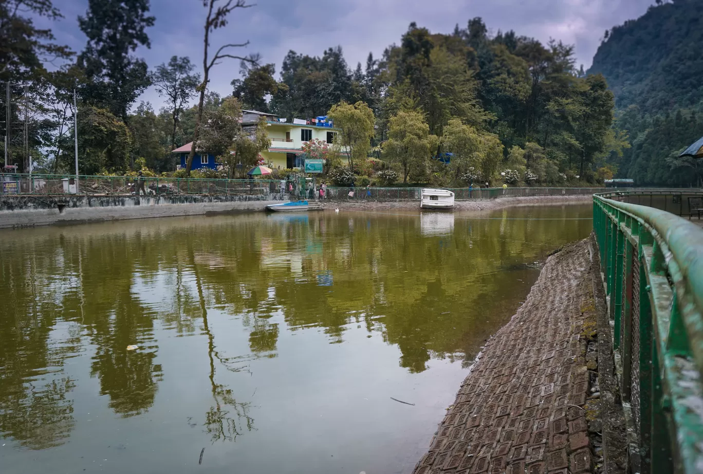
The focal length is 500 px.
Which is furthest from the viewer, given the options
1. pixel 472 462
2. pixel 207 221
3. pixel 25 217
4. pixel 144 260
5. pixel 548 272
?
pixel 207 221

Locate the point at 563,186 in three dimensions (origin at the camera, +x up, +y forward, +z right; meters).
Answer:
(6.74, 67.62, 28.59)

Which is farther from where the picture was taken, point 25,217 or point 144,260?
point 25,217

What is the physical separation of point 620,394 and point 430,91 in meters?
59.2

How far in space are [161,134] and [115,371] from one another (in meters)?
61.8

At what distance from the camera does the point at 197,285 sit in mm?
12586

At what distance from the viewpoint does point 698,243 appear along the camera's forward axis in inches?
35.5

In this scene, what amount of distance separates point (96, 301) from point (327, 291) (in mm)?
5081

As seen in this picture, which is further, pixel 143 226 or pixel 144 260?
pixel 143 226

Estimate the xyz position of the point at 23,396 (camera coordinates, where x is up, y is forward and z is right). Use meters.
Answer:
(-1.99, 6.25, -4.08)

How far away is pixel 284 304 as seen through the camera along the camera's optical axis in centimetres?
1082

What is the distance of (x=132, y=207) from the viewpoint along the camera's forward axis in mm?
33594

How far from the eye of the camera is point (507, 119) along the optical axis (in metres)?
74.6

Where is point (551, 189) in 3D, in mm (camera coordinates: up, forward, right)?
(5835, 62375, 24840)

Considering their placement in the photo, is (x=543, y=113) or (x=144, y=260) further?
(x=543, y=113)

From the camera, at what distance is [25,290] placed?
1198cm

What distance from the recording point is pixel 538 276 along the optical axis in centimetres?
1362

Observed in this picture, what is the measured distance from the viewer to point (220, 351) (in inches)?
311

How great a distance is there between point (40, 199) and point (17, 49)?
11.2 metres

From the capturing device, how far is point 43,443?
522cm

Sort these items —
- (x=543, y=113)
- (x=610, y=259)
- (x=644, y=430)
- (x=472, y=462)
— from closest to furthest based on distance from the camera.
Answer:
(x=644, y=430) → (x=472, y=462) → (x=610, y=259) → (x=543, y=113)

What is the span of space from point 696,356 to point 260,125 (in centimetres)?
4829

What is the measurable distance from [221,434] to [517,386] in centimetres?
343
